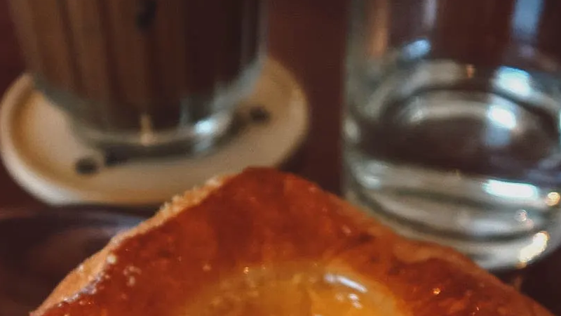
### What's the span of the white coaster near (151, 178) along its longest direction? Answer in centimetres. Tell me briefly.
The estimated length of the white coaster near (151, 178) is 8.7 centimeters.

